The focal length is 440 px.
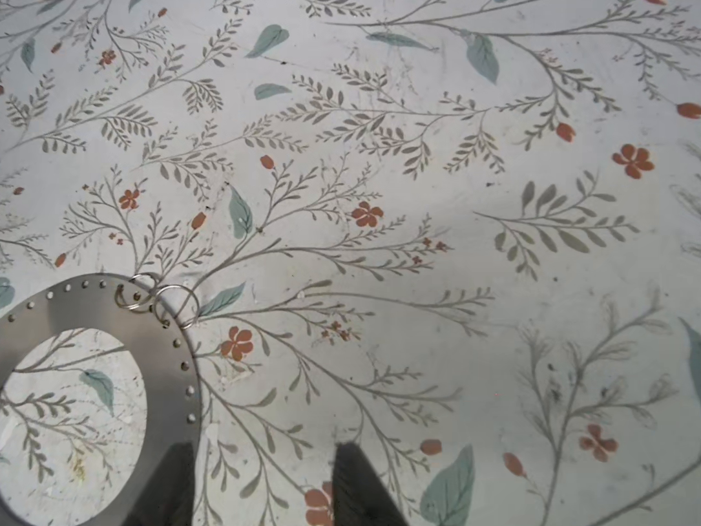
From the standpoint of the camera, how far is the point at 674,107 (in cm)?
24.6

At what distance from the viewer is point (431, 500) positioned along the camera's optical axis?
0.19 metres

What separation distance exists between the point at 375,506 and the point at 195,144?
221mm

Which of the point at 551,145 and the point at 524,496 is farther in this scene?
the point at 551,145

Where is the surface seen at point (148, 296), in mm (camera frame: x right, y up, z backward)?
(-109, -17, -218)

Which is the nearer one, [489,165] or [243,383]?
[243,383]

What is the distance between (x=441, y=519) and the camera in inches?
7.55

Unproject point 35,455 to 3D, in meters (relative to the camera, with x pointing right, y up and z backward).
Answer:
(-0.154, -0.089, -0.195)

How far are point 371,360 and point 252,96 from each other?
0.529 feet

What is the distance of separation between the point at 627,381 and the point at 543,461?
0.153 feet

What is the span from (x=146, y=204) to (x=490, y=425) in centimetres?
20.1

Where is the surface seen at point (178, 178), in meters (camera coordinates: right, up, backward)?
(-0.102, 0.047, -0.240)

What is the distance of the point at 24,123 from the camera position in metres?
0.26

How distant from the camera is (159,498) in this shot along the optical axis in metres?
0.07

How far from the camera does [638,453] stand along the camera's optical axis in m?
0.20

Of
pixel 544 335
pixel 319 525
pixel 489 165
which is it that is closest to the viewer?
pixel 319 525

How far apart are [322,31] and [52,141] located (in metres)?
0.19

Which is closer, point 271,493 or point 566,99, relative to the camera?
point 271,493

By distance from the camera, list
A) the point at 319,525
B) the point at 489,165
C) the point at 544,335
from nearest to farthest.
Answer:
the point at 319,525, the point at 544,335, the point at 489,165

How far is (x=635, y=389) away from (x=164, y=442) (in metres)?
0.20

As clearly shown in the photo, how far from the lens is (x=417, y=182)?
236mm

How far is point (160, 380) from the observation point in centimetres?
20.5

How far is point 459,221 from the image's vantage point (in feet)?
0.75
